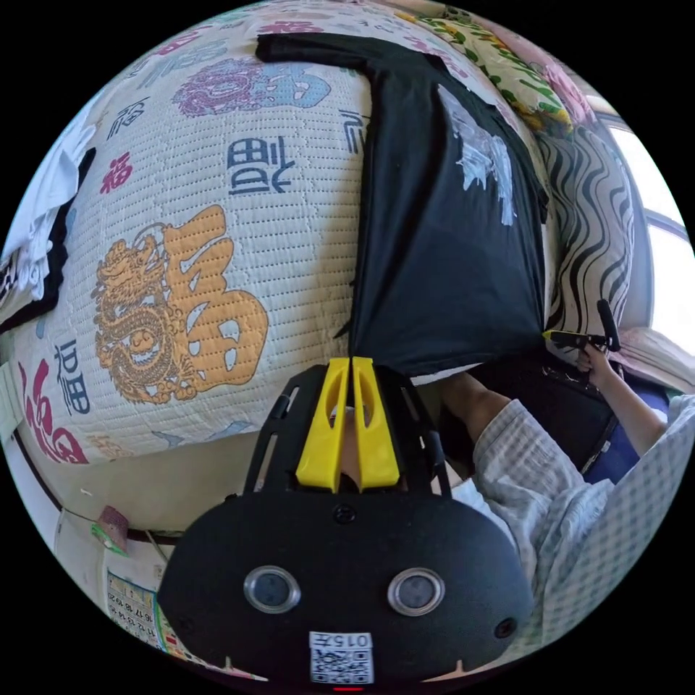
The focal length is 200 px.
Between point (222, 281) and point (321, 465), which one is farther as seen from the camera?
point (222, 281)

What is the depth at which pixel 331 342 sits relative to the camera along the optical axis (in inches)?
7.68

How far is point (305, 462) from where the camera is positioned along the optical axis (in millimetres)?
64

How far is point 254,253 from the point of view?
0.143m

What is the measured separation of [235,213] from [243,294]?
0.226 feet

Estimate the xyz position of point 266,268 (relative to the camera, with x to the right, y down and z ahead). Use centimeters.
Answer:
(-6.9, -7.0, 15.1)

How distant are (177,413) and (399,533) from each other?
209mm

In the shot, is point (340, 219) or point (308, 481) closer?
point (308, 481)

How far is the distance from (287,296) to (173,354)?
4.47 inches

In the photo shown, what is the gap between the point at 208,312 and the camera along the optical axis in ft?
0.462

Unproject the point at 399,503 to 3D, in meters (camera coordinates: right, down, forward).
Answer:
(0.014, 0.042, 0.047)

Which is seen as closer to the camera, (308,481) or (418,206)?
(308,481)

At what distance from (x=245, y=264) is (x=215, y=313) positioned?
0.047 metres

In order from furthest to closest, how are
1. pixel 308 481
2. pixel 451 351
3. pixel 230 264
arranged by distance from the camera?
pixel 451 351, pixel 230 264, pixel 308 481

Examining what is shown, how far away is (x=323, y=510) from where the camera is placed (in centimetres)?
4.6

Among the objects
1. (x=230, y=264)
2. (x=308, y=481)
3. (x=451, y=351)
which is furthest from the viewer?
(x=451, y=351)

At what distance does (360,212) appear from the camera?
0.164 metres

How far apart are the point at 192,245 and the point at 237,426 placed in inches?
6.74

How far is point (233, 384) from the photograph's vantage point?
0.166m

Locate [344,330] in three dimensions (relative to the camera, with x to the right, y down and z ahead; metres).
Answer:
(-0.005, -0.022, 0.196)

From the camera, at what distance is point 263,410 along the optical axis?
188 mm

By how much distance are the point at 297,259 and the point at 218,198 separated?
89 mm

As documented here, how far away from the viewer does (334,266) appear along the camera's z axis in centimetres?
17.3
